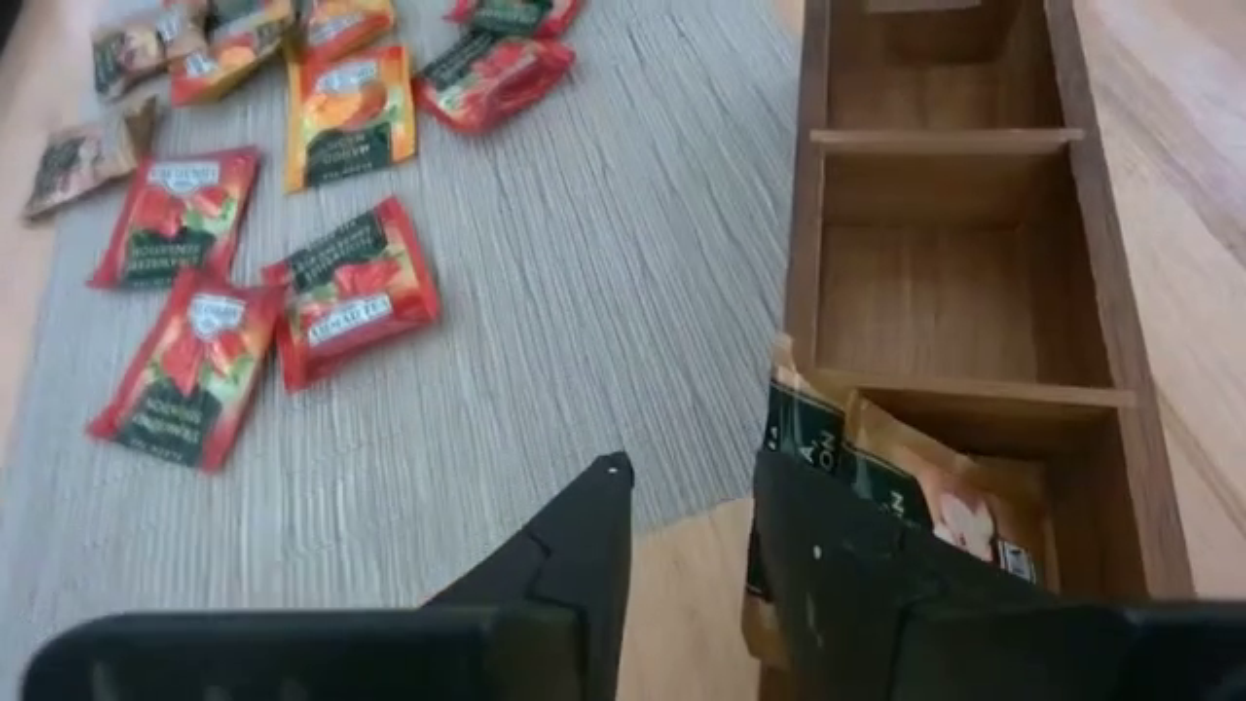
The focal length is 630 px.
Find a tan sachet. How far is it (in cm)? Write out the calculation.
Location: (98, 148)
Edges: (35, 180), (156, 121)
Size in pixels = sqrt((156 - 35)**2 + (180 - 121)**2) = 135 px
True size ~ 6.9 cm
Distance = focal length * true size / size in pixels = 630 * 6.9 / 135 = 32.2 cm
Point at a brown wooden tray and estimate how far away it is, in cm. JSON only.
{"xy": [962, 312], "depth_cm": 19.6}
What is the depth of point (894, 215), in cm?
20.5
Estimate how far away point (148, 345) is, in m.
0.251
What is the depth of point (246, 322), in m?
0.244
